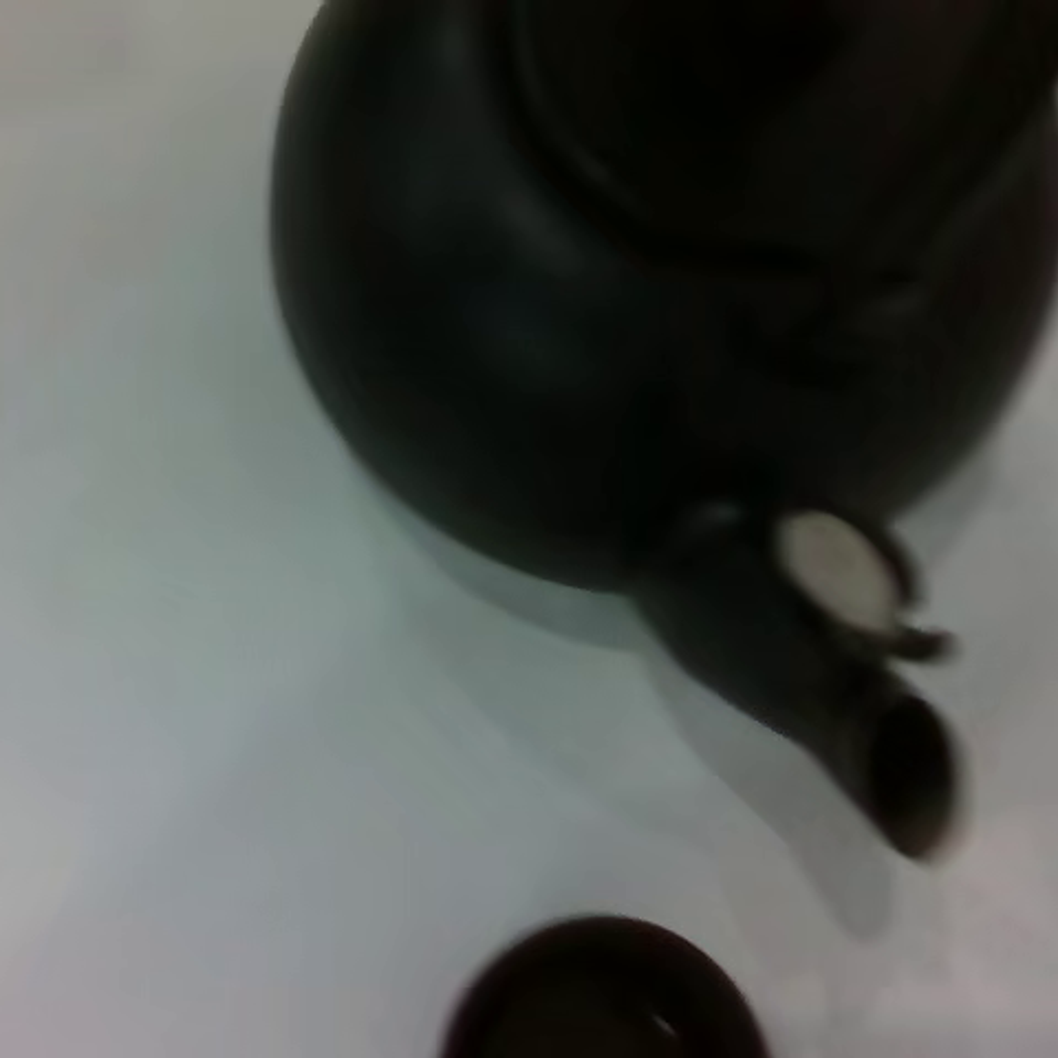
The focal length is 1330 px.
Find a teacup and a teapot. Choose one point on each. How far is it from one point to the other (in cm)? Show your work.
Teacup: at (602, 1006), depth ≈ 23.0 cm
Teapot: at (653, 289), depth ≈ 18.2 cm
Difference across the image ≈ 11.4 cm
Depth difference = 23.0 - 18.2 = 4.8 cm
Total distance = sqrt(difference across the image^2 + depth difference^2) = sqrt(11.4^2 + 4.8^2) = 12.4 cm
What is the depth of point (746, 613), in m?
0.185
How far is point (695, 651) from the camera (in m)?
0.194
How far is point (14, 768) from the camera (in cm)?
23.9
